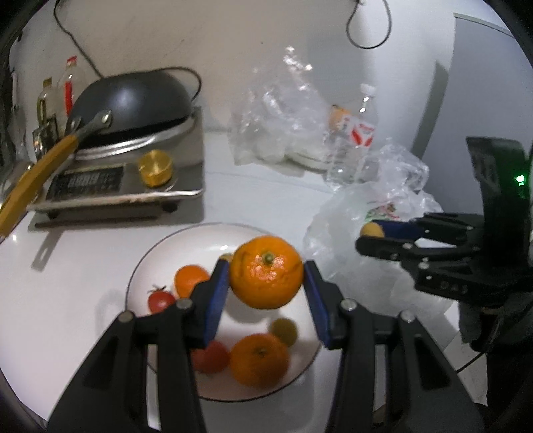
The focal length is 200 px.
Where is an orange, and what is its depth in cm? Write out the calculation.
Location: (265, 266)
Opposite edges: (229, 272), (303, 272)
Span in the image = 303 - 229 = 74 px
True span: about 4.2 cm
Distance = focal length * true span / span in the image = 200 * 4.2 / 74 = 11.4 cm
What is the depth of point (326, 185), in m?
0.41
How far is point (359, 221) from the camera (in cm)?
21.7
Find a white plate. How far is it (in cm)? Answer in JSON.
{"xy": [200, 245], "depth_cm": 21.0}
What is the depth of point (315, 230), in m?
0.26
